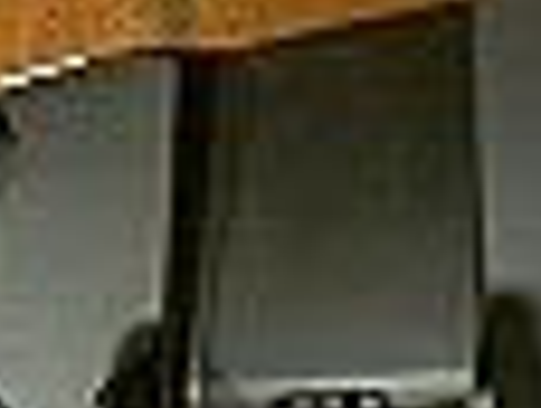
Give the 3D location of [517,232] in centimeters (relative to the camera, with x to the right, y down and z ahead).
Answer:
(12.0, 1.4, 40.6)

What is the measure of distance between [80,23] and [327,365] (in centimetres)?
58.8

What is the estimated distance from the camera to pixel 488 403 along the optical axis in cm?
35.6

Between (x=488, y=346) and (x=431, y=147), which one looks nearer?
(x=488, y=346)

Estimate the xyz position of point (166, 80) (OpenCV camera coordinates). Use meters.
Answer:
(-0.061, -0.074, 0.547)

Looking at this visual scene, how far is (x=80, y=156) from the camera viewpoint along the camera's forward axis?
56.2cm

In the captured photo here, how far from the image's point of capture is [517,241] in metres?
0.404

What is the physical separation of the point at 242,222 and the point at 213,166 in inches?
1.67

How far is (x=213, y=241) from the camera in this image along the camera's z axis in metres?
0.535

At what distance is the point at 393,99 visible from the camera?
1.681 ft

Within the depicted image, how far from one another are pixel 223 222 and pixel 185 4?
416 millimetres

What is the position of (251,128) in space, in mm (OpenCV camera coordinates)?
(-10, -47, 558)

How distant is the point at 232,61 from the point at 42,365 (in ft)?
0.747

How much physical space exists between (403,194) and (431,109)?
0.054 metres

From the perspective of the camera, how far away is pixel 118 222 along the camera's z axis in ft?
1.747

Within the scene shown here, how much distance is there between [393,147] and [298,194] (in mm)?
65

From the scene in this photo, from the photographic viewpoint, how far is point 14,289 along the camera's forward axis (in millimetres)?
558

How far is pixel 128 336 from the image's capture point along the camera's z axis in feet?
1.653

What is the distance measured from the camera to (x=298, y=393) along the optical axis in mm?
481
